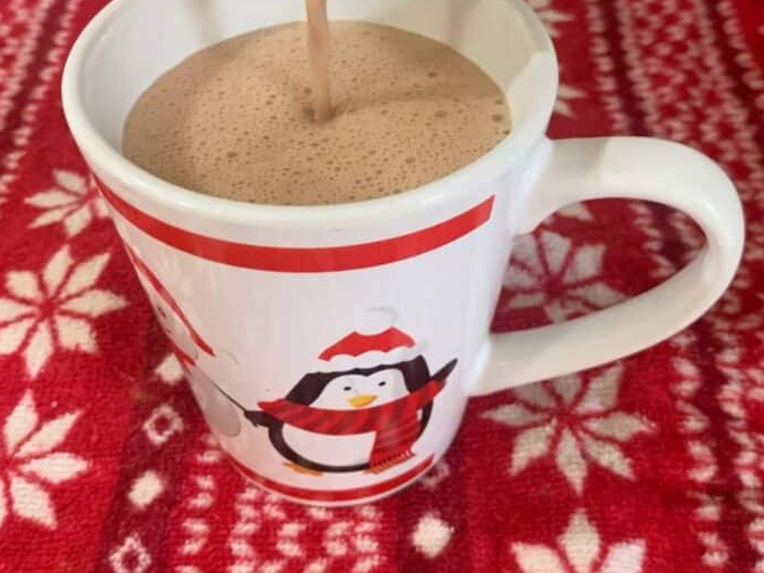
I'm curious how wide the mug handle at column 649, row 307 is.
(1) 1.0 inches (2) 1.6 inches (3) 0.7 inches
(2) 1.6 inches

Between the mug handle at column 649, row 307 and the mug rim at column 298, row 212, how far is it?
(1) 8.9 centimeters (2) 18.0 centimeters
(1) 8.9 centimeters

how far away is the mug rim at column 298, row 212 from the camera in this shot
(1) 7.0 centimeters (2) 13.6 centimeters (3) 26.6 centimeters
(3) 26.6 centimeters

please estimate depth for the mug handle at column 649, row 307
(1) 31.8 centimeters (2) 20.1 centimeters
(1) 31.8 centimeters

